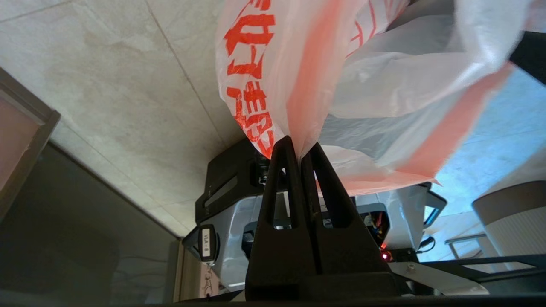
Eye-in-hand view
1. Looking at this photo, would you say the spot at pixel <426, 201> is nearer to the camera than the spot at pixel <140, 241>? (Y/N)
Y
2. Looking at this photo, would you say the spot at pixel <82, 183> is nearer to the camera than the spot at pixel <506, 241>? (Y/N)
Y
3. Looking at this photo, would you say the spot at pixel <130, 210> is nearer to the camera than the spot at pixel <190, 48>? (Y/N)
N
4. What's the camera depth reading for the spot at pixel <196, 211>, in cm?
approximately 53.9cm
5. Find the distance between the spot at pixel <190, 48> and the spot at pixel <196, 211>. I need it in cm.
approximately 30.4cm
